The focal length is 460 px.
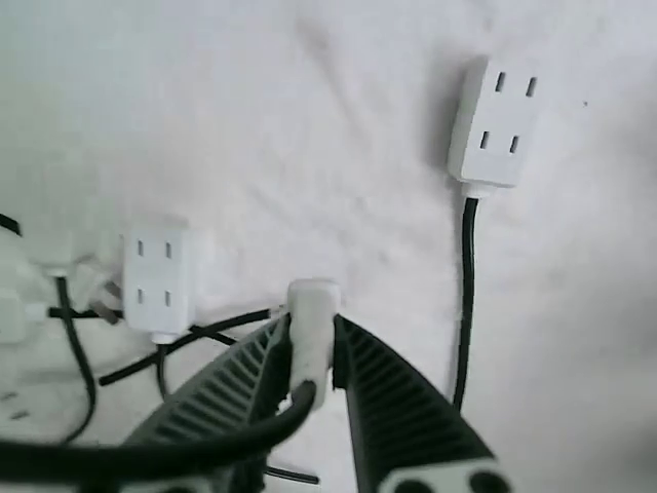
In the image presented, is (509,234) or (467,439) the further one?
(509,234)

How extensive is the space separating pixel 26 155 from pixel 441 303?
207 mm

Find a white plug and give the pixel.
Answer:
(313, 300)

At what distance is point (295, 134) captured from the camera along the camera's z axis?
0.21m

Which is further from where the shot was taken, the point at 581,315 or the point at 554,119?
the point at 581,315

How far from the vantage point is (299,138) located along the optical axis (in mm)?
209

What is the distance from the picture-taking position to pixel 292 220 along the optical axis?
8.58 inches

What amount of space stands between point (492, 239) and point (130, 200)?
6.71 inches

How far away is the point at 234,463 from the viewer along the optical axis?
8.0cm

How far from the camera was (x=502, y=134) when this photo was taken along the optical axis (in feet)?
0.62

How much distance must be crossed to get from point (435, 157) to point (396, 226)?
3.6cm

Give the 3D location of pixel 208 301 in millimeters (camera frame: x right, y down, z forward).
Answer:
(-59, 27, 229)

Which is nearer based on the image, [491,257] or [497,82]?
[497,82]

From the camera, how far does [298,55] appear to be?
0.659 feet

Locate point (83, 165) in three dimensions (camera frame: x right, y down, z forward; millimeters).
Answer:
(-112, -37, 214)

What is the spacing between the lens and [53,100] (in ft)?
0.68

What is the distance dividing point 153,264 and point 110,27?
0.340 ft

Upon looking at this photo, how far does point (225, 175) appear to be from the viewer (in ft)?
0.70
